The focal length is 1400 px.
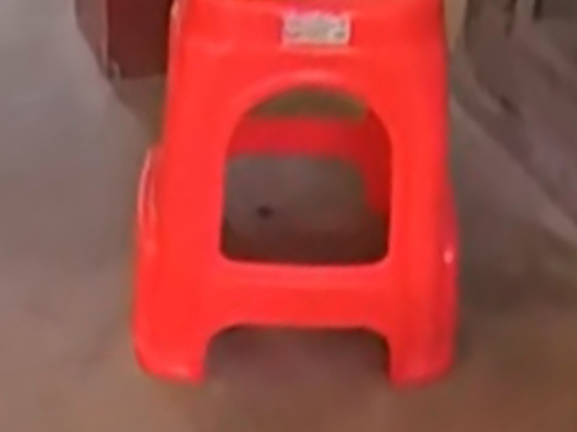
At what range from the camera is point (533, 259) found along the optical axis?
207.8 cm

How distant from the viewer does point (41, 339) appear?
1.706 meters

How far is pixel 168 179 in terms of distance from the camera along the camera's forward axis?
64.98 inches

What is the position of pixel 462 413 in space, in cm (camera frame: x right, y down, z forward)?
(20.6, 23.4, 166.5)

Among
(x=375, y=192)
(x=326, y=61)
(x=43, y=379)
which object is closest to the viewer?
(x=326, y=61)

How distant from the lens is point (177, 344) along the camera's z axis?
65.04 inches

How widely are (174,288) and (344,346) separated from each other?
212mm

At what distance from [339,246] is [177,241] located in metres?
0.449

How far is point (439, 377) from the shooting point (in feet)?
5.583

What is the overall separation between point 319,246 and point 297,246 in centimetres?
3.5

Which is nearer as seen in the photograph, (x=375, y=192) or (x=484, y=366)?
(x=484, y=366)

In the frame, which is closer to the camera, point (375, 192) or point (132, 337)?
point (132, 337)

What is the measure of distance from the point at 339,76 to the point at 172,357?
1.279 ft

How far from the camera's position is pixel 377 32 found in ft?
4.929

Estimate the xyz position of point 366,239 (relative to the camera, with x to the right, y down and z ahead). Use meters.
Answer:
(0.114, 0.034, 2.039)

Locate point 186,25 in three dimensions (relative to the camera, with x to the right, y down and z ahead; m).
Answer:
(-0.115, -0.213, 1.557)

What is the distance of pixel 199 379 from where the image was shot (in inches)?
64.20

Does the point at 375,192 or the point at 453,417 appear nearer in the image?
the point at 453,417

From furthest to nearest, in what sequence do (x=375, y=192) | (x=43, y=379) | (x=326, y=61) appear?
(x=375, y=192)
(x=43, y=379)
(x=326, y=61)

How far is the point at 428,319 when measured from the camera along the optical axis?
1.696 m

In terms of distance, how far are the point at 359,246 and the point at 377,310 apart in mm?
412

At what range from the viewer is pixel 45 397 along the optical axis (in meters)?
1.626

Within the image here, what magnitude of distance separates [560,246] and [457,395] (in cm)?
45.8
